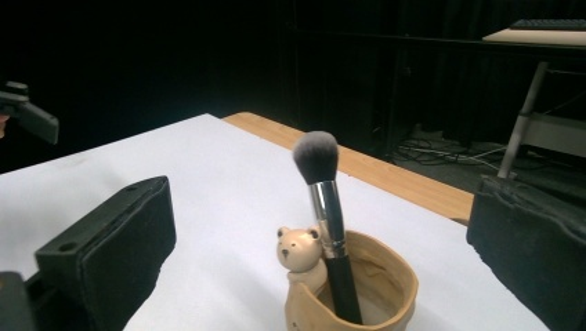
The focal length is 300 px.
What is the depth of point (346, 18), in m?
1.464
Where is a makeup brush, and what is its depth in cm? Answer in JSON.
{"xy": [315, 146], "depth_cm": 20.1}
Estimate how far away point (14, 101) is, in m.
0.281
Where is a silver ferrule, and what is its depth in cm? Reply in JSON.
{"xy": [322, 189], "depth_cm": 19.9}
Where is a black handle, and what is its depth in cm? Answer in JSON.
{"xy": [340, 279], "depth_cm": 19.0}
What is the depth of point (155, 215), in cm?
7.8
